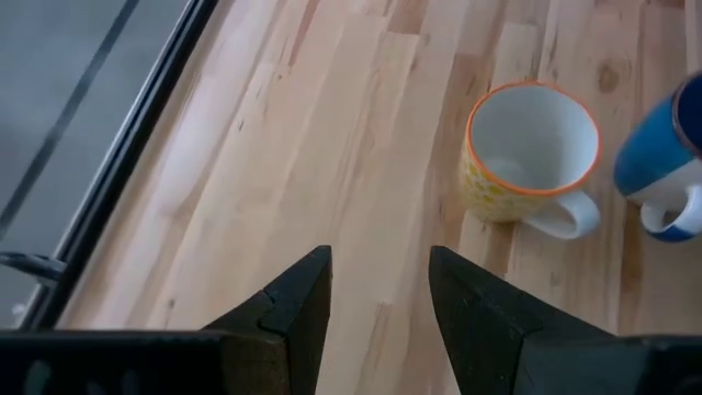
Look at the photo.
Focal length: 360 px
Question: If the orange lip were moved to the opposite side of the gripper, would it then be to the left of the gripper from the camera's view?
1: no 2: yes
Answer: 2

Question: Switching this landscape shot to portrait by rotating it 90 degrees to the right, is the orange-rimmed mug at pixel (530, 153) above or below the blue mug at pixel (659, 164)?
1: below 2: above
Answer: 2

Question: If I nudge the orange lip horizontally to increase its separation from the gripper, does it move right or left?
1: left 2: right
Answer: 2

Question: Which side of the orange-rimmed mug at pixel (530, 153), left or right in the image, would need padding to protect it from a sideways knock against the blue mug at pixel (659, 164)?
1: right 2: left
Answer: 1

